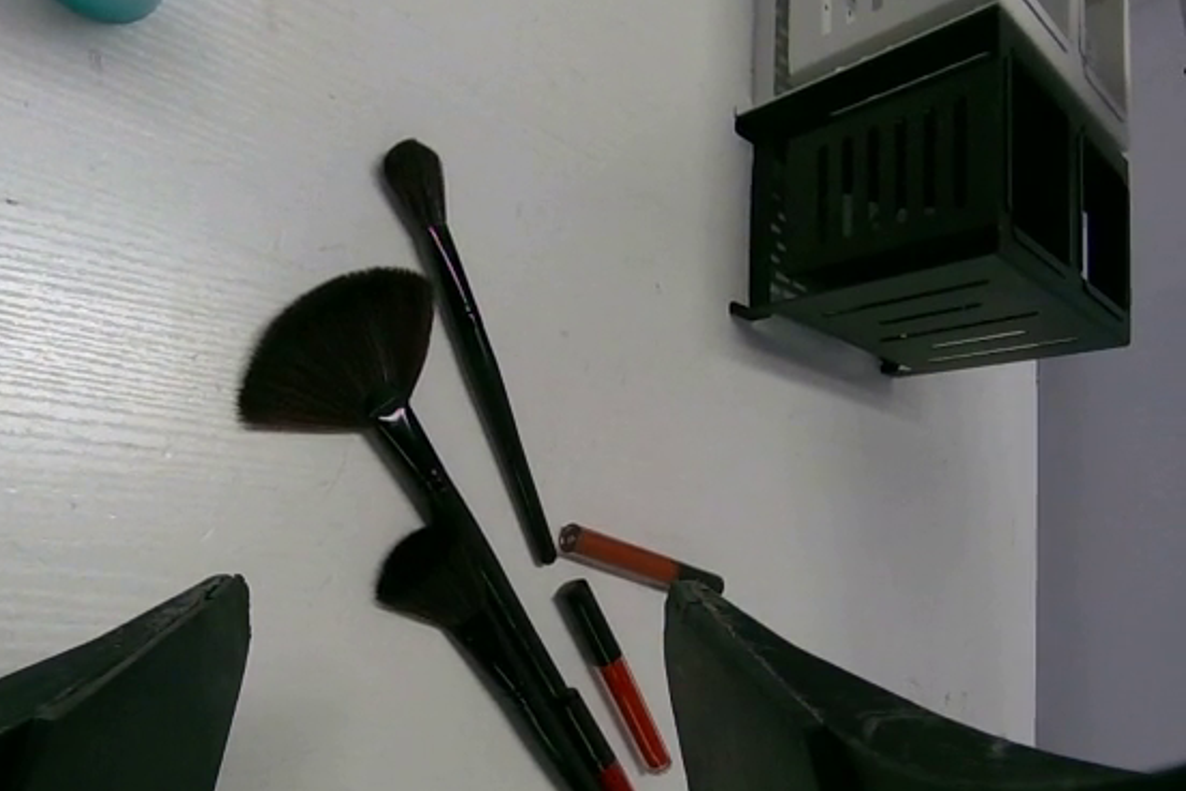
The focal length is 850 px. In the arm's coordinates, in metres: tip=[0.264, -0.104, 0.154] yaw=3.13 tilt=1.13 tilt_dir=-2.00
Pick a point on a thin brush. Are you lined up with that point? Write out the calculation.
Thin brush: at (415, 177)
Where the gripper would land if it went straight down: (164, 586)
Gap right in the image ≈ 0.079 m
Gap up in the image ≈ 0.148 m
Image right, in the arm's axes = (cos(yaw), sin(yaw)) = (cos(3.13), sin(3.13)) = (-1.000, 0.012)
Image up, in the arm's axes = (-sin(yaw), cos(yaw)) = (-0.012, -1.000)
Move = gap right × image right + gap up × image up = 0.079 × (-1.000, 0.012) + 0.148 × (-0.012, -1.000) = (-0.081, -0.147) m
New position = tip + move = (0.264, -0.104) + (-0.081, -0.147) = (0.183, -0.251) m
Distance to move = √((-0.081)² + (-0.147)²) = 0.168 m
Lined up (within 0.02 m)? 0.168 ≥ 0.02, so no
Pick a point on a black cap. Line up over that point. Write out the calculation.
Black cap: at (591, 628)
Where the gripper would land if it went straight down: (164, 586)
Gap right in the image ≈ 0.178 m
Gap up in the image ≈ -0.018 m
Image right, in the arm's axes = (cos(yaw), sin(yaw)) = (cos(3.13), sin(3.13)) = (-1.000, 0.012)
Image up, in the arm's axes = (-sin(yaw), cos(yaw)) = (-0.012, -1.000)
Move = gap right × image right + gap up × image up = 0.178 × (-1.000, 0.012) + (-0.018) × (-0.012, -1.000) = (-0.178, 0.020) m
New position = tip + move = (0.264, -0.104) + (-0.178, 0.020) = (0.086, -0.084) m
Distance to move = √((-0.178)² + 0.020²) = 0.179 m
Lined up already (within 0.02 m)? 0.179 ≥ 0.02, so no
